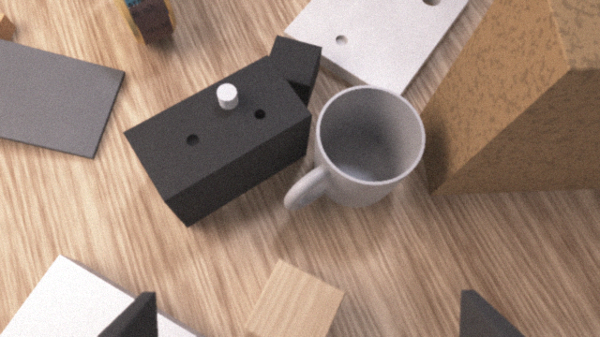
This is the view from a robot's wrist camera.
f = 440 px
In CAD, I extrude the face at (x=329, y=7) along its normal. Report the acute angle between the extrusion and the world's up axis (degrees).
about 0 degrees
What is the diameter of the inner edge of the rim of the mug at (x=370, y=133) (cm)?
about 7 cm
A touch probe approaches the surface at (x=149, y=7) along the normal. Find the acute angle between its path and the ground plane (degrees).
about 24 degrees
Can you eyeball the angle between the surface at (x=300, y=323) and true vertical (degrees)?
about 90 degrees
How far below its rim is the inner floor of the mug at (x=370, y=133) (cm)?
about 7 cm
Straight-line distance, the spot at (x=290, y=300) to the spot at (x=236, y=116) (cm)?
about 12 cm
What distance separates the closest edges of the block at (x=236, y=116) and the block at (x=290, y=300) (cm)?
about 6 cm
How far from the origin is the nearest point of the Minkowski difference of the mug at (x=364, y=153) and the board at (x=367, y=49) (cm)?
about 3 cm
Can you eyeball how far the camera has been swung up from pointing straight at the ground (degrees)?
about 20 degrees
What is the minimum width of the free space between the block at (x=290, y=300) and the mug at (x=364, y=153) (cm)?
about 3 cm
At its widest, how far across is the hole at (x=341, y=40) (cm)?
about 1 cm
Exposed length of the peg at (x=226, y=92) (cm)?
about 1 cm
